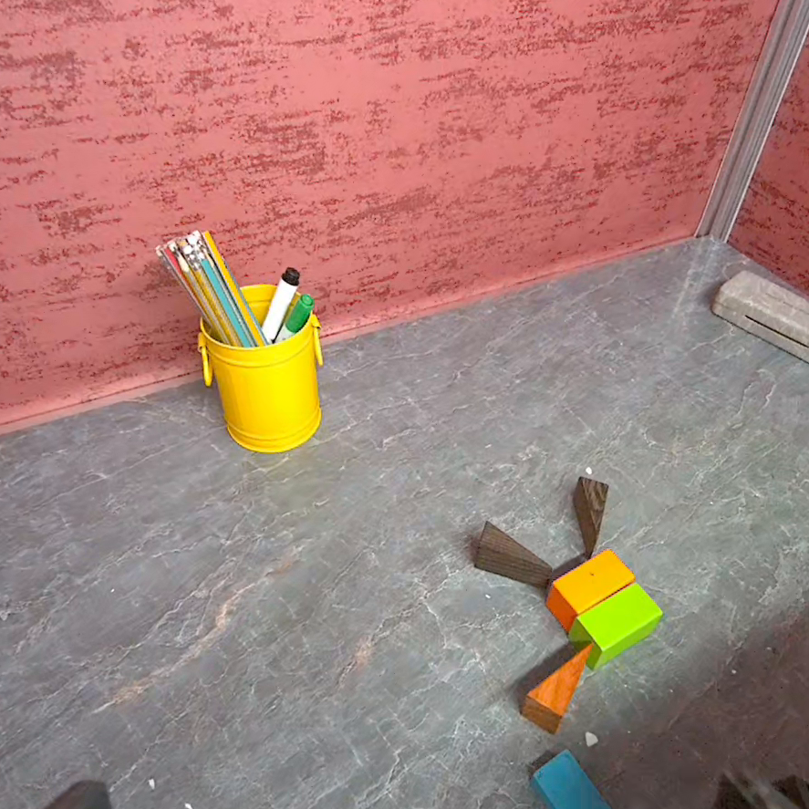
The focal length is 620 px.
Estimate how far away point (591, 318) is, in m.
0.758
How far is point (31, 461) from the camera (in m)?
0.570
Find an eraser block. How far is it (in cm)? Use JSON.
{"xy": [758, 305], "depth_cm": 72.7}
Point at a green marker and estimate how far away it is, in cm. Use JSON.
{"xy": [302, 305], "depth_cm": 53.1}
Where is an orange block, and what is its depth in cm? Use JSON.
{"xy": [599, 579], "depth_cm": 47.1}
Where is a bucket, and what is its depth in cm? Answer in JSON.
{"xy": [265, 378], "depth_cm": 53.1}
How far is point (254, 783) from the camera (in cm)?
39.5
